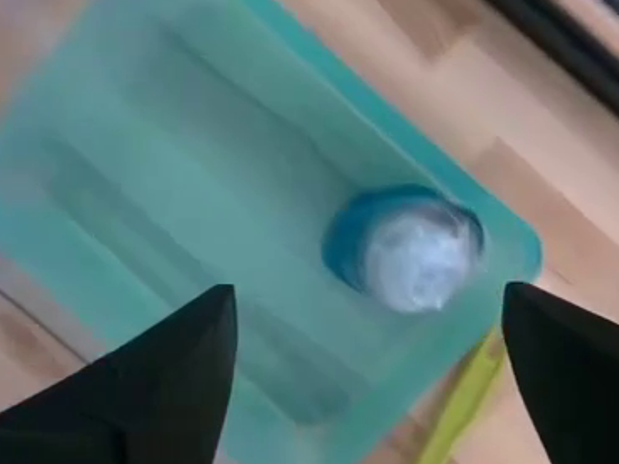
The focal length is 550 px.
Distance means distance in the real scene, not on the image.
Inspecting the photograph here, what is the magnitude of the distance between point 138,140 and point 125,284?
9.1 cm

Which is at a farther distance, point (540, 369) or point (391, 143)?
point (391, 143)

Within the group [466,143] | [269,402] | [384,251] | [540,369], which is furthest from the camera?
[269,402]

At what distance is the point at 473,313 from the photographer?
285 millimetres

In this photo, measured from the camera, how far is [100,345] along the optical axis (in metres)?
0.355

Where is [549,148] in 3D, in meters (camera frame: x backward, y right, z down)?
(-0.315, 0.141, -0.049)

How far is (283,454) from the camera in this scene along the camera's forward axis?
34.8 centimetres

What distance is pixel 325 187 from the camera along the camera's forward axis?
0.332 metres

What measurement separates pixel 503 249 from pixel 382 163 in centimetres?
8.7

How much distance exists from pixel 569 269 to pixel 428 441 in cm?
13.4

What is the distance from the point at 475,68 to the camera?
31.6cm

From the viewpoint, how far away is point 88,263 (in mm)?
352

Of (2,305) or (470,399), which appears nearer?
(470,399)

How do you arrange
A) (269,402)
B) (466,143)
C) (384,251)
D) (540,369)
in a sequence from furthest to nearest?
(269,402) > (466,143) > (384,251) > (540,369)

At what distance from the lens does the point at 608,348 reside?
0.074 metres

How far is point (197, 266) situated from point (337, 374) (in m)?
0.109

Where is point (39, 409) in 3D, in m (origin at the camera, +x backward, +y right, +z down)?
(-0.062, -0.030, 0.020)

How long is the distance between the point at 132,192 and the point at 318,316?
0.458ft

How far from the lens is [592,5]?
0.297 m

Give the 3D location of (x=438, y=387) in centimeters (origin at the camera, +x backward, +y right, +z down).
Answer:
(-33.2, 7.9, 9.4)

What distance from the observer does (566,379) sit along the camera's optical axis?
84 millimetres

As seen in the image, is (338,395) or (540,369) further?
(338,395)

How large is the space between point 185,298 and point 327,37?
182mm
